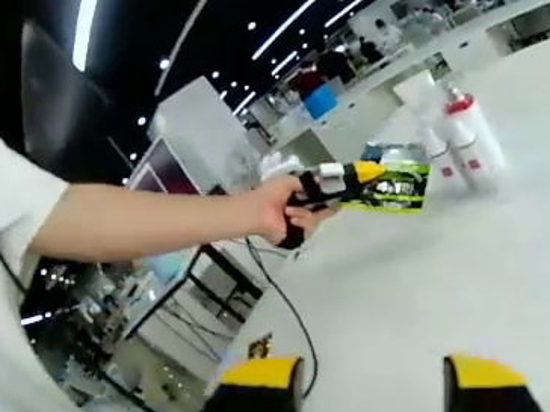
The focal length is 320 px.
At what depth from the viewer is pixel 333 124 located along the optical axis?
3025 millimetres

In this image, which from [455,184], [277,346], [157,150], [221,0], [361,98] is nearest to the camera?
[455,184]

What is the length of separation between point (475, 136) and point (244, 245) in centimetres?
195.4

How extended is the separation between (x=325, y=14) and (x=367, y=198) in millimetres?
5990

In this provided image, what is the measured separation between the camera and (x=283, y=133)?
376.8 cm

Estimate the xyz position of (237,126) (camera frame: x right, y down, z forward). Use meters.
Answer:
(-0.648, -1.287, 5.065)

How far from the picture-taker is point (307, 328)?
1.460ft

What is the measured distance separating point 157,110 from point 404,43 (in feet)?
13.251

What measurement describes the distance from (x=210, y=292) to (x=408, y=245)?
1.494m

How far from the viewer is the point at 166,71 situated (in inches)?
160.22

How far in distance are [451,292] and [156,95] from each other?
17.021 feet

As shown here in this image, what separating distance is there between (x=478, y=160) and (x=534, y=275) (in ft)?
0.597

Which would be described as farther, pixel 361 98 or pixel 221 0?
pixel 221 0

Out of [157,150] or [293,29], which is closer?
[157,150]

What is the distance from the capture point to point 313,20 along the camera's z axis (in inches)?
204.93

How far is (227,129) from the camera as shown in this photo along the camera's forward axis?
496.4 cm

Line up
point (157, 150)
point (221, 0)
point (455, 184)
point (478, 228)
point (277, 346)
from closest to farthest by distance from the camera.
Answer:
point (478, 228) → point (455, 184) → point (277, 346) → point (157, 150) → point (221, 0)

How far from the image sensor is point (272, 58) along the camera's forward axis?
18.202 ft

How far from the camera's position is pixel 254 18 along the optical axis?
4459mm

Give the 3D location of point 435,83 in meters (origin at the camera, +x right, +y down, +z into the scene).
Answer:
(0.203, -0.167, 0.357)

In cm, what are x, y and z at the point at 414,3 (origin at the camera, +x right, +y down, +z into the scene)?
(215.1, -363.3, 433.9)

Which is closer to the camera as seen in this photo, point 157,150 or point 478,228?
point 478,228

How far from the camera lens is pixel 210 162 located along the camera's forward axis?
15.431ft
